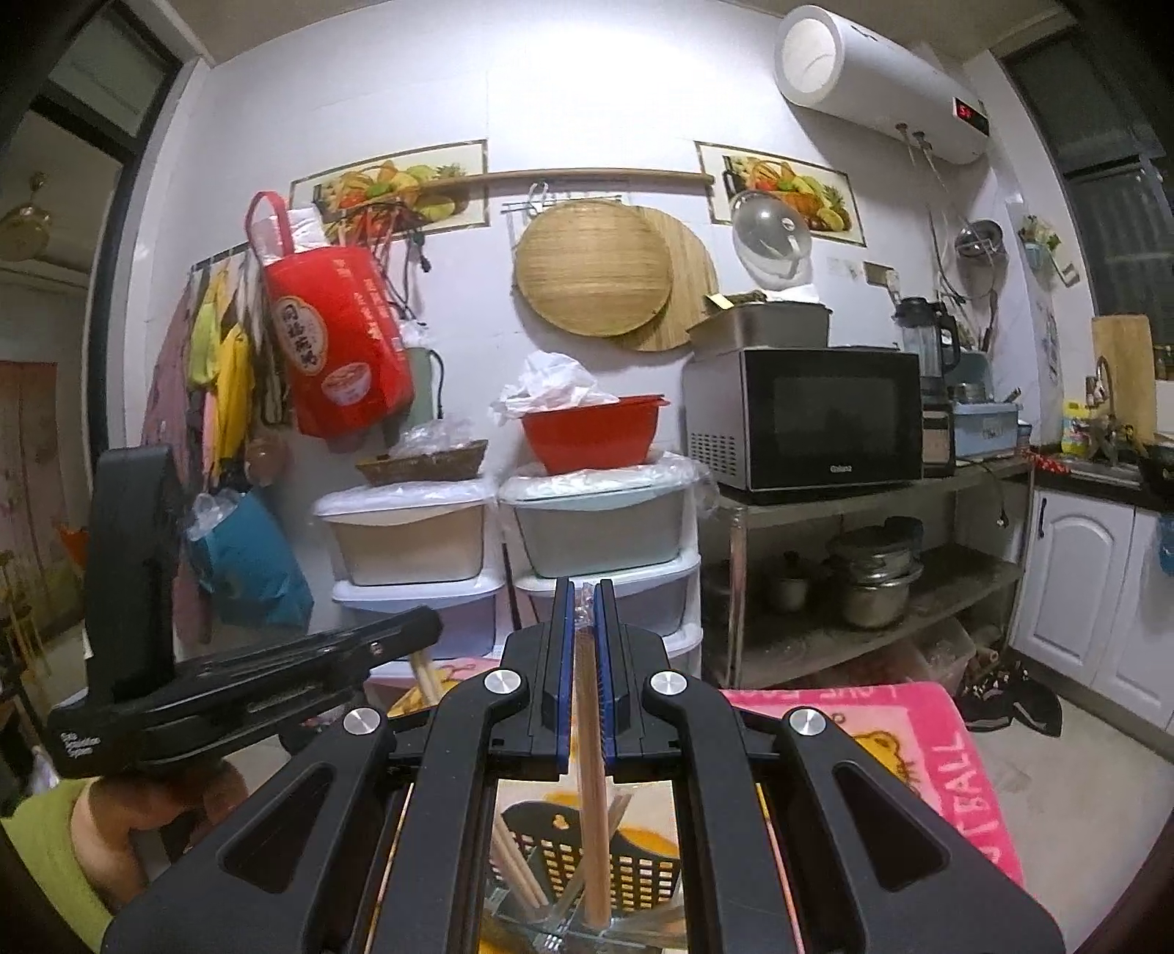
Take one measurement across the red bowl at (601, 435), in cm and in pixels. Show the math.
Actual span ~ 23.4 cm
Edge pixels: (532, 447), (656, 426)
Apparent span = sqrt((656 - 532)**2 + (447 - 426)**2) = 126 px
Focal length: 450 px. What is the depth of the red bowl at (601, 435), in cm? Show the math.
Depth = focal length * actual span / apparent span = 450 * 23.4 / 126 = 83.6 cm
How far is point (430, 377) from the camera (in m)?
1.009
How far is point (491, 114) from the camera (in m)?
0.937
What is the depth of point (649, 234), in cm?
100.8
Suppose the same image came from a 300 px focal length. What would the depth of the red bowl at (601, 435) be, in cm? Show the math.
Depth = focal length * actual span / apparent span = 300 * 23.4 / 126 = 55.7 cm
